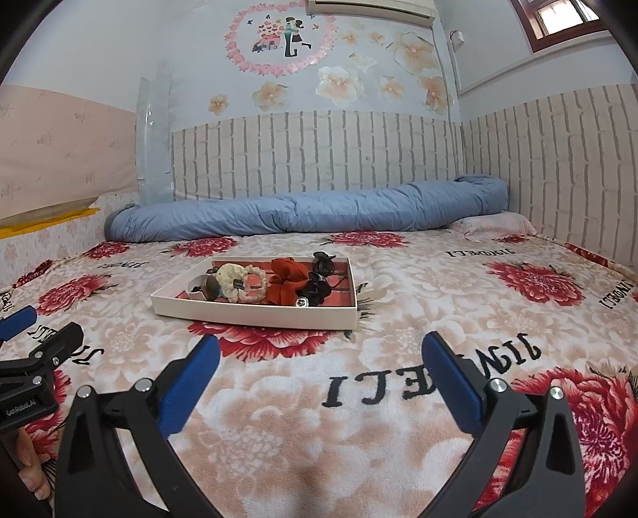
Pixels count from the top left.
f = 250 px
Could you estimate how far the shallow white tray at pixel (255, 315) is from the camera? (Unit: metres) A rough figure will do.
0.32 metres
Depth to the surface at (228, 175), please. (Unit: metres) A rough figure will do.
1.29 metres
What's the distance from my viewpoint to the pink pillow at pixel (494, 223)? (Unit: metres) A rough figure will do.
0.82 metres
